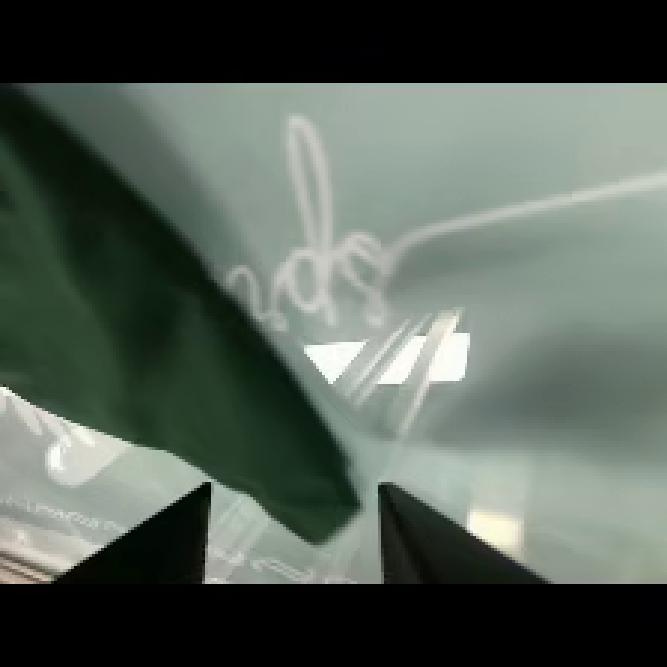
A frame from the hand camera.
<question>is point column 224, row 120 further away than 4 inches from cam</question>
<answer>yes</answer>
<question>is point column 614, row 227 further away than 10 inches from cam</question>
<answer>no</answer>
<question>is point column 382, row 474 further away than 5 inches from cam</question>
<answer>yes</answer>
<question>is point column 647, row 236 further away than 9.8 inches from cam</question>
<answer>no</answer>
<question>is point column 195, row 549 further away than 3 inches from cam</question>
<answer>yes</answer>
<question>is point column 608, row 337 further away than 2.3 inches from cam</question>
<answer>yes</answer>
